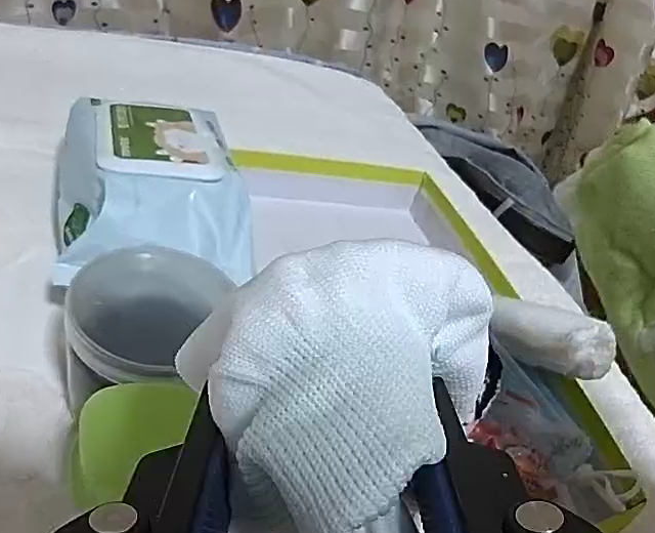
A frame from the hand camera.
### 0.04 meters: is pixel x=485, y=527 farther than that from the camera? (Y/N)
Y

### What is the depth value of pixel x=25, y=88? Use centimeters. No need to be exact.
45 centimeters

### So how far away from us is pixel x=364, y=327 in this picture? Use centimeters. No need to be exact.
10 centimeters

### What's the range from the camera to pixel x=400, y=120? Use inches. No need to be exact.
24 inches

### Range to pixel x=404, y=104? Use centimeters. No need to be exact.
102 centimeters

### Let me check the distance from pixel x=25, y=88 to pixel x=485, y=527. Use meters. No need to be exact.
0.49 meters

